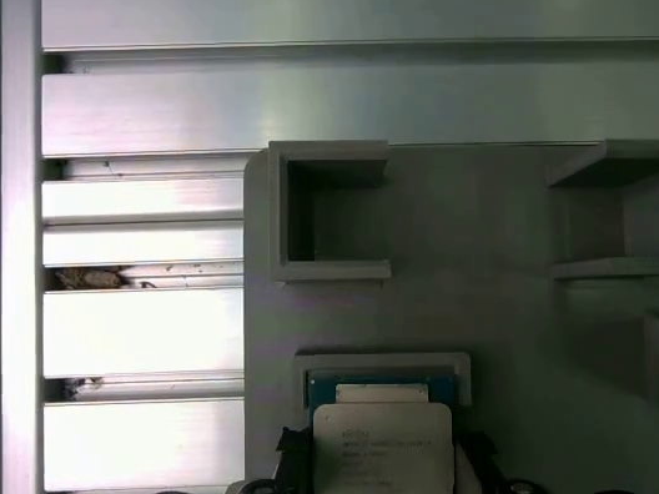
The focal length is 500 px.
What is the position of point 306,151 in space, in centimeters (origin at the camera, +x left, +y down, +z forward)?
(0.6, -2.6, 13.8)

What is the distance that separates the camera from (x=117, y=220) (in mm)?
184

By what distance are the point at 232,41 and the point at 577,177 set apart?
131 millimetres

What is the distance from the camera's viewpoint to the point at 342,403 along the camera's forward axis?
14.5 centimetres

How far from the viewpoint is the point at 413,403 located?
14.4cm

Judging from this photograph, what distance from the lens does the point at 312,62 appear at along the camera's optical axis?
185 millimetres

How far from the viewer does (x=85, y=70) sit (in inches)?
7.45

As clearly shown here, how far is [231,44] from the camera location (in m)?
0.18

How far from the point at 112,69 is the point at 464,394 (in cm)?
17.1

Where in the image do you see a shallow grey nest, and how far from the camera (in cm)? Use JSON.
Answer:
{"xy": [385, 362], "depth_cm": 15.7}

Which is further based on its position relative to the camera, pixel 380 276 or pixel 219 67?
pixel 219 67

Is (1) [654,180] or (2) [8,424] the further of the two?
(2) [8,424]

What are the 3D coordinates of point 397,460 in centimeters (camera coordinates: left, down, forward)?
(-2.0, 6.3, 14.2)

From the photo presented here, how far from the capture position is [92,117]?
185 millimetres

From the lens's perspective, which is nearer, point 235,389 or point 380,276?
point 380,276

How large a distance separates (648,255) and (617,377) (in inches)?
1.76

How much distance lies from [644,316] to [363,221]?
0.10 m

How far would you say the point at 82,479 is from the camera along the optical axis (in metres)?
0.18
